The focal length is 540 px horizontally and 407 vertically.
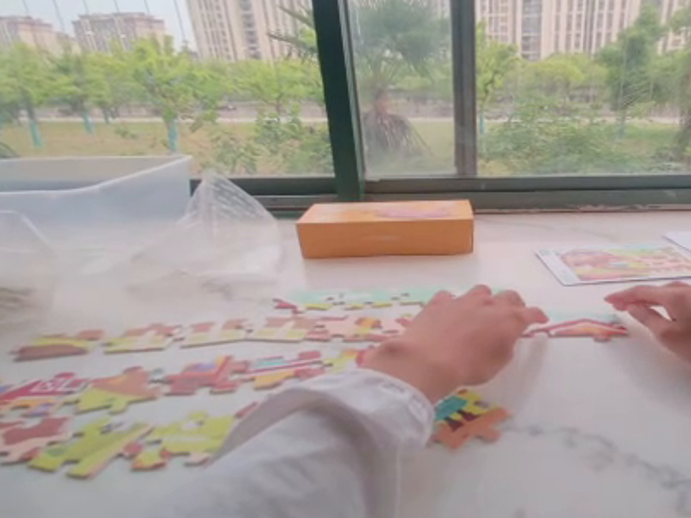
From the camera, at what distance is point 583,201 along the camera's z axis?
0.849 metres

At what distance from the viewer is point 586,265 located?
61.0 cm

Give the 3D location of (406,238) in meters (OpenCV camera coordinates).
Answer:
(0.081, -0.035, 0.690)

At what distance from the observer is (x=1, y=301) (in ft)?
2.028

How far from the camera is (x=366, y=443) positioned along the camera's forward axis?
0.915ft

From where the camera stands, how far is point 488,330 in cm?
36.5

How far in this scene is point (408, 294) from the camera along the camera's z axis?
57.8cm

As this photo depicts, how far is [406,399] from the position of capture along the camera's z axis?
296mm

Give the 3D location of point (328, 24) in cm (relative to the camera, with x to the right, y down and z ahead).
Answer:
(-2.1, -43.2, 75.2)

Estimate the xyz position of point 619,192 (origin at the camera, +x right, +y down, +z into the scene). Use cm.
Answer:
(45.7, -14.5, 83.0)

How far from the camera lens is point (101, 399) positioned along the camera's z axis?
0.452m

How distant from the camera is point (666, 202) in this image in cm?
82.3
